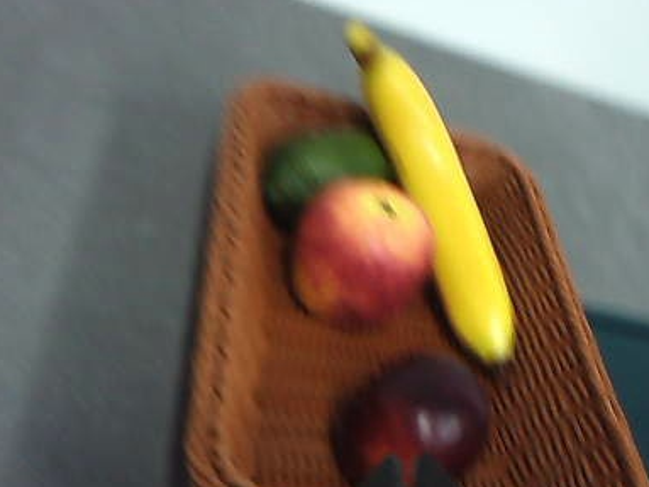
Give the 3D distance separating the green fruit seen at x=324, y=162 and the plum seen at x=417, y=416. [centimetres]
16.0 cm
Give the 3D distance separating the banana seen at x=434, y=190 and the red-orange fruit seen at x=360, y=248. [centimetres]
8.3 cm
Give the 3D distance separating point x=488, y=90 and point x=397, y=367. [centimetres]
44.2 cm
Give the 3D distance separating point x=288, y=387 and point x=166, y=83. [centimetres]
25.4 cm
